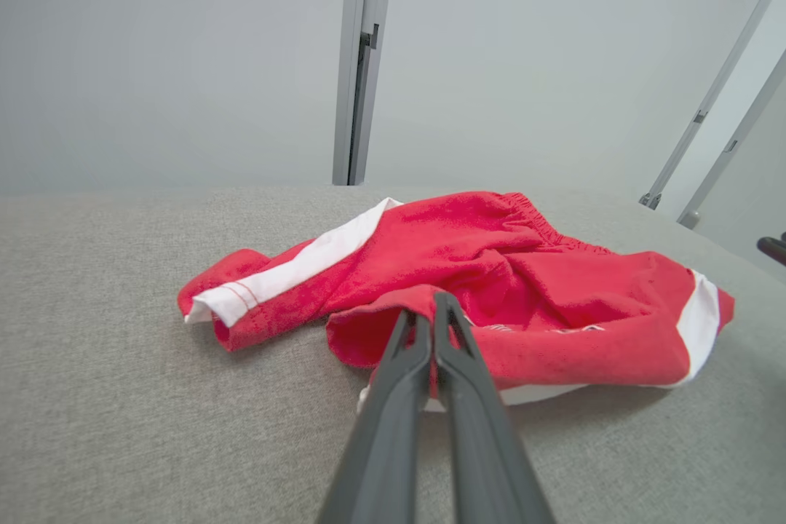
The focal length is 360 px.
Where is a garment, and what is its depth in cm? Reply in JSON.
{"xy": [546, 297], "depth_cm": 20.6}
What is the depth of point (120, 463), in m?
0.122
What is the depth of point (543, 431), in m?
0.174
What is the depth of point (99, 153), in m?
0.458
